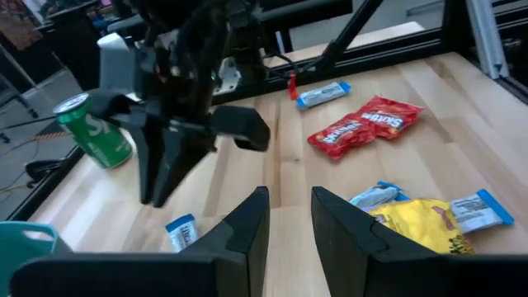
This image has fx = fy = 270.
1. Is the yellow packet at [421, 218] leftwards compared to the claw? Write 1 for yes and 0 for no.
0
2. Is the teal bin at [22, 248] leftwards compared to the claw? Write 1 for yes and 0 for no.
1
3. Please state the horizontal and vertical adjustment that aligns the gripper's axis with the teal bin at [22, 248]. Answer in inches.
Aligning the claw with the teal bin at [22, 248] in the gripper frame takes 11.6 inches to the left and 6.2 inches down.
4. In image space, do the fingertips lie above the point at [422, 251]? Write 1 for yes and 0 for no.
1.
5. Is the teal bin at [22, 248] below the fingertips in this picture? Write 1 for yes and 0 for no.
1.
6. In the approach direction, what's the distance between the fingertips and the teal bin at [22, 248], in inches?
The teal bin at [22, 248]: 6.1 inches.
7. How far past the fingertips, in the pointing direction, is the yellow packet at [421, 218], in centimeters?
About 9.1 centimeters along the axis.
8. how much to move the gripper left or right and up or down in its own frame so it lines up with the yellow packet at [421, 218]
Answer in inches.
You'd move 4.6 inches to the right and 2.8 inches down.
